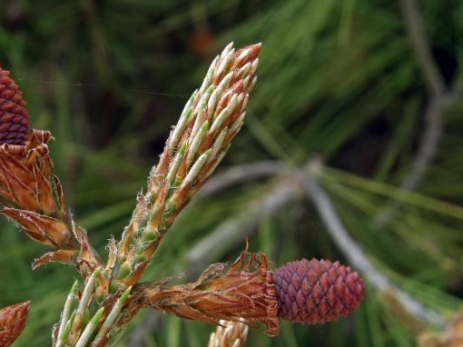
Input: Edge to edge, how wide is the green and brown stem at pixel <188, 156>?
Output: 10 millimetres
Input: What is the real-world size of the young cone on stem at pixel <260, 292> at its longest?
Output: 41 millimetres
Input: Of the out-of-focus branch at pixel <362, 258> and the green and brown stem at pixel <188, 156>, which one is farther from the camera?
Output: the out-of-focus branch
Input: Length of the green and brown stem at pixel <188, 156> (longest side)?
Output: 50 millimetres
